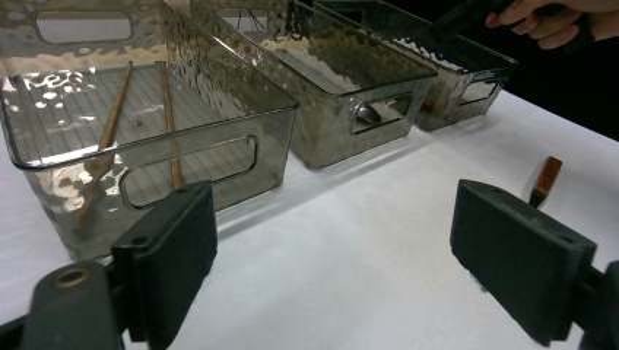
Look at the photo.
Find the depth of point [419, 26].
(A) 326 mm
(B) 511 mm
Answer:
(B) 511 mm
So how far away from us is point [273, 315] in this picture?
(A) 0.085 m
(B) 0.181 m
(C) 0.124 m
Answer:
(B) 0.181 m
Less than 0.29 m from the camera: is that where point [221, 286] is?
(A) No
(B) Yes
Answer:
(B) Yes
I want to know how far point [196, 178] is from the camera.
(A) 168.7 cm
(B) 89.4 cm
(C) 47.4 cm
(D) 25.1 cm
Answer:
(D) 25.1 cm
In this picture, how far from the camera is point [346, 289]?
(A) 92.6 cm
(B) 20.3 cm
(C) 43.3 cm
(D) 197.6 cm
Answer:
(B) 20.3 cm
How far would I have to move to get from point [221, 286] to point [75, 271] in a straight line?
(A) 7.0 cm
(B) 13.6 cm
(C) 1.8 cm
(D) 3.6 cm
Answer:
(B) 13.6 cm
